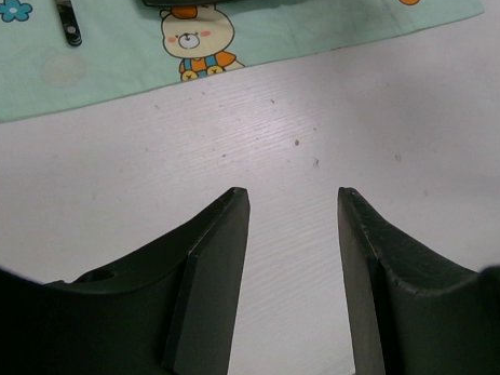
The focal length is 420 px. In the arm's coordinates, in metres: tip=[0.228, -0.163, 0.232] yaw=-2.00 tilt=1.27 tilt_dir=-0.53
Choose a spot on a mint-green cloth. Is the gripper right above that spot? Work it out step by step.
Mint-green cloth: pixel (19, 71)
Where the gripper would land: (220, 261)
Offset right in the image ≈ -0.175 m
Offset up in the image ≈ 0.145 m
Image right, in the arm's axes = (cos(yaw), sin(yaw)) = (cos(-2.00), sin(-2.00)) = (-0.416, -0.909)
Image up, in the arm's axes = (-sin(yaw), cos(yaw)) = (0.909, -0.416)
Move = offset right × image right + offset up × image up = -0.175 × (-0.416, -0.909) + 0.145 × (0.909, -0.416) = (0.205, 0.099) m
New position = tip + move = (0.228, -0.163) + (0.205, 0.099) = (0.433, -0.064) m
Length of the move = √(0.205² + 0.099²) = 0.228 m
Lined up (within 0.02 m)? 0.228 ≥ 0.02, so no
